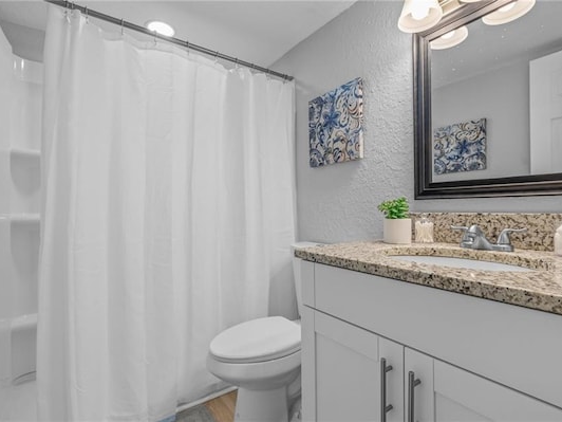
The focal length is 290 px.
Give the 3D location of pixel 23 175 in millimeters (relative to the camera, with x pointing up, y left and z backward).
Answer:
(199, 1421, -1673)

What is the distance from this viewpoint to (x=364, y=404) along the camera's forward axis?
77cm

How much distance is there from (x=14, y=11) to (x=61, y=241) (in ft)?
4.65

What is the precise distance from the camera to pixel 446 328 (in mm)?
603

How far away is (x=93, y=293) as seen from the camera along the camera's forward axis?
1.30m

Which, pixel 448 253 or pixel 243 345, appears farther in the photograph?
pixel 243 345

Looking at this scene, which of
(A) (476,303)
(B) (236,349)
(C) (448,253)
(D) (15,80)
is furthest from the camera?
(D) (15,80)

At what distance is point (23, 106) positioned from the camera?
5.53 feet

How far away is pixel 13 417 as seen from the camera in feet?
4.64

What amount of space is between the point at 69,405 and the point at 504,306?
1.60 meters

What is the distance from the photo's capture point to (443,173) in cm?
117

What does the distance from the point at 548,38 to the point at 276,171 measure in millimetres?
1356

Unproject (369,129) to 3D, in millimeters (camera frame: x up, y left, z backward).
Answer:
(416, -452, -1483)

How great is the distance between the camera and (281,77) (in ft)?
6.42

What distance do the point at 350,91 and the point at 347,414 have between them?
1424mm

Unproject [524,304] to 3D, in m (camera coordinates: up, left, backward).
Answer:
(-0.16, -0.41, -0.48)

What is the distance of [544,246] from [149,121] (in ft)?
5.56

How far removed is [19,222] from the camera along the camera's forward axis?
162 centimetres

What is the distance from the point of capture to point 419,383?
2.12 feet

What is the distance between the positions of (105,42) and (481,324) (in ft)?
5.69

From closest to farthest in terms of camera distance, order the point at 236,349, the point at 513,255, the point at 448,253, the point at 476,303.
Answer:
the point at 476,303 < the point at 513,255 < the point at 448,253 < the point at 236,349

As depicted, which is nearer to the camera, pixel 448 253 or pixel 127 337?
pixel 448 253

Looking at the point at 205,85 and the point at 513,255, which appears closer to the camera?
the point at 513,255
